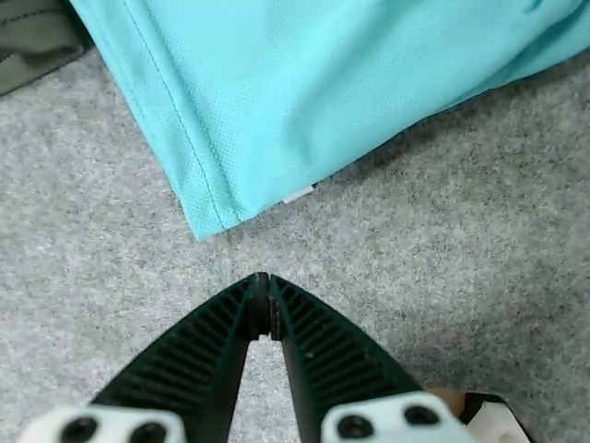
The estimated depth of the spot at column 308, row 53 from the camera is 14.9 cm.
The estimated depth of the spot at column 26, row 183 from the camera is 19.0 cm.
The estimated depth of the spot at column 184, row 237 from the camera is 18.6 cm.
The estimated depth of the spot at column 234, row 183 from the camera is 16.9 cm.
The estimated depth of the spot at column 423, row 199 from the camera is 16.7 cm.
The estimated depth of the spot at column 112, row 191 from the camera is 18.5 cm.
